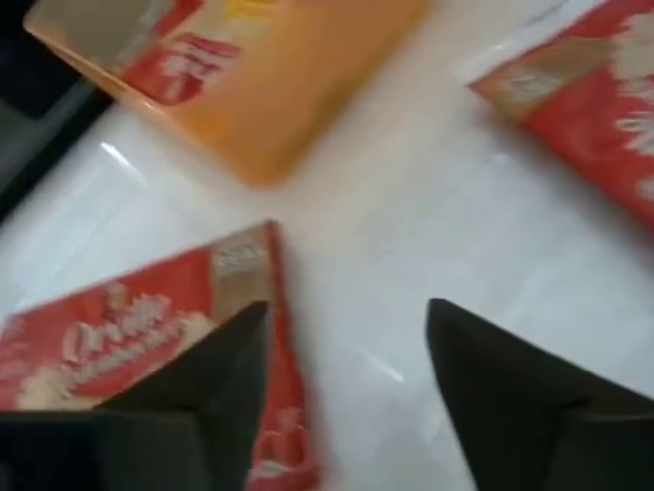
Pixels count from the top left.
point column 241, row 42 camera distance: 0.26 m
dist point column 244, row 214 to point column 557, row 130: 0.14 m
point column 553, row 173 compared to point column 209, row 423, nearer: point column 209, row 423
depth of point column 326, row 201: 0.21 m
depth at point column 352, row 115: 0.22 m
estimated 3D distance, point column 209, row 423 to point column 326, row 201: 0.15 m
